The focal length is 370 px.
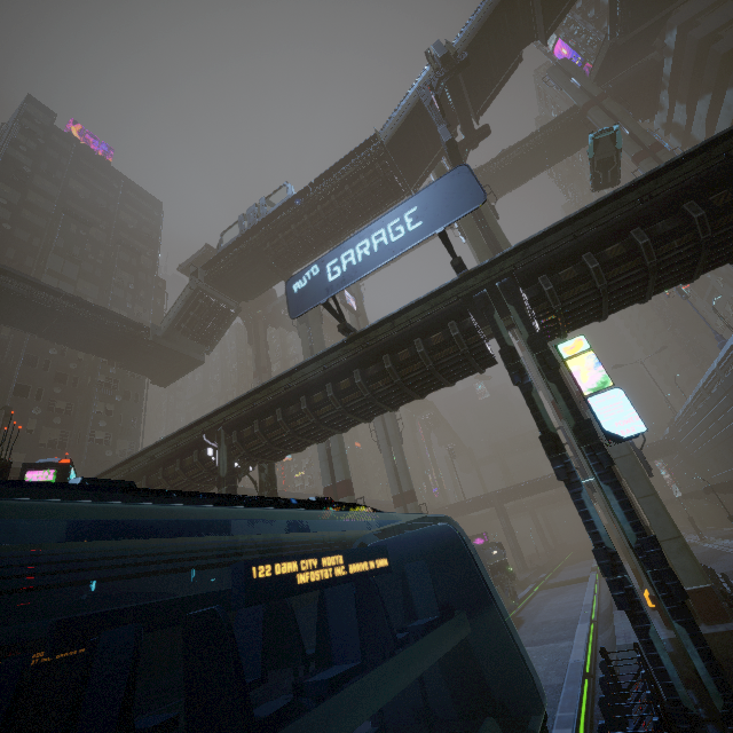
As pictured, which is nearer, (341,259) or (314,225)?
(341,259)

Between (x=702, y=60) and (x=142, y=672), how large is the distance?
56474 mm

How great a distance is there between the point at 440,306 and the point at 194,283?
26.3 m

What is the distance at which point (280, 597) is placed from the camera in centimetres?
240

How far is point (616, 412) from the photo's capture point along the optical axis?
9.84 meters

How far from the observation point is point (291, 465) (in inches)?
2598

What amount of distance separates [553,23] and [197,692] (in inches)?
1555

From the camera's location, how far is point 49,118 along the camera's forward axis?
149 ft

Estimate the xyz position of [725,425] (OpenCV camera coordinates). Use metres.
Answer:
(33.00, 5.42, 33.69)

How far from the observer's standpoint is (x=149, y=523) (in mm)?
2832

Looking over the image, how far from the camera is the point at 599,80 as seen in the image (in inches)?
1468

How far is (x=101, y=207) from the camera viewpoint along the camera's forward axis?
4747 cm

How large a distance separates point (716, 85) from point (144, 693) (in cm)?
5423

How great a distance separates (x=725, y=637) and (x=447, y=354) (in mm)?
13490

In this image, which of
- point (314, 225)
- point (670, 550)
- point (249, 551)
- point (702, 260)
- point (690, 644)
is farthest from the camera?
point (249, 551)

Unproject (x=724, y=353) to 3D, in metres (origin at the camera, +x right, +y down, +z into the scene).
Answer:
(28.44, -1.05, 29.12)

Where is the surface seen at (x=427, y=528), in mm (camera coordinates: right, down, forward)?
(1087, 2876, 6504)

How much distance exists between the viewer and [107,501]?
2578 millimetres

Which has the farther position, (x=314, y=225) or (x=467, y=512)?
(x=467, y=512)

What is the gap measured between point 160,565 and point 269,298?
3523 centimetres

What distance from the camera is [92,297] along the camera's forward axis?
41.6 meters

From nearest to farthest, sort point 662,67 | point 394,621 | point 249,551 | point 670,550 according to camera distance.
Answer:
1. point 394,621
2. point 670,550
3. point 249,551
4. point 662,67

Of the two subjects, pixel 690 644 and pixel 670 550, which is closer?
pixel 690 644
